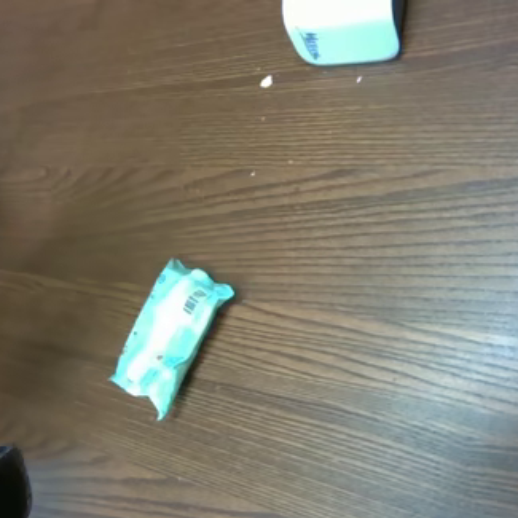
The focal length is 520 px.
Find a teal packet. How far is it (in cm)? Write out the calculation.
Position in the image: (187, 300)
Edge pixels: (134, 395), (204, 271)
Span in the image = sqrt((204 - 134)^2 + (395 - 271)^2) = 142 px
Physical span: about 12.4 cm
Distance = focal length * physical span / span in the image = 520 * 12.4 / 142 = 45.4 cm
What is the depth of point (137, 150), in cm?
54.0
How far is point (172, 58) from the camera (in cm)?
54.0
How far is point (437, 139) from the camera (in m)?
0.402
